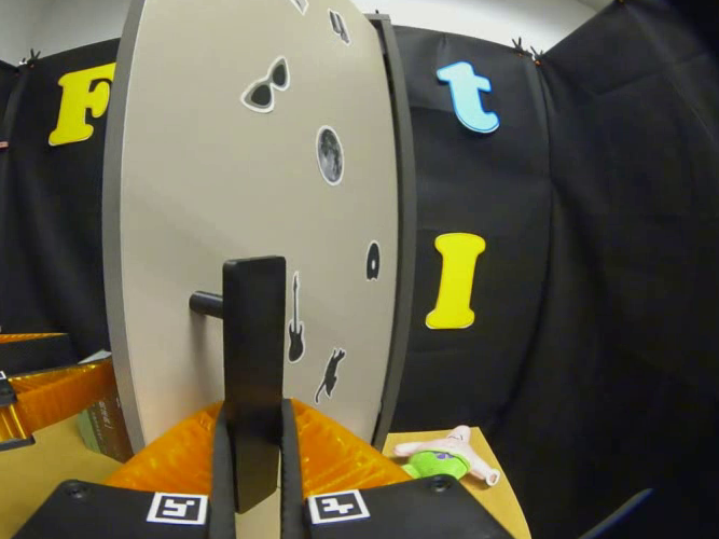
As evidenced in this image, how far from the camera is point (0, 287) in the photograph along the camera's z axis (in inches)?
20.48

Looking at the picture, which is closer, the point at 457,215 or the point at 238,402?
the point at 238,402

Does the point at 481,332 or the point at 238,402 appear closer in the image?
the point at 238,402

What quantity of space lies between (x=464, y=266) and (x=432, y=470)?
0.343 m

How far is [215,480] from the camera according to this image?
7.1cm

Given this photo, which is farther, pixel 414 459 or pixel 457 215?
pixel 457 215

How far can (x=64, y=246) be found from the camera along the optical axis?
574mm

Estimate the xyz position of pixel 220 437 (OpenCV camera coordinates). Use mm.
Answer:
(-40, 64, 95)

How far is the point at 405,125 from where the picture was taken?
0.230 metres

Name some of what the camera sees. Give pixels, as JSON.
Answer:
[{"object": "yellow table", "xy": [23, 485]}, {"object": "door", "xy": [227, 206]}]

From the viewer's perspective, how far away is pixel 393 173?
231 mm

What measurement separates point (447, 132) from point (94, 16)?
1.115 m

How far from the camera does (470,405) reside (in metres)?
0.576

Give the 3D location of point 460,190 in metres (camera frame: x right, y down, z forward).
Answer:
(0.171, -0.138, 0.536)

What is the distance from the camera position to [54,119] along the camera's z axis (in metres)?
0.536

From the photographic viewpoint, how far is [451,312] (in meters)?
0.553

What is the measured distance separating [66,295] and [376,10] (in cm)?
97.7

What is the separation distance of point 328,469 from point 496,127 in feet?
2.014
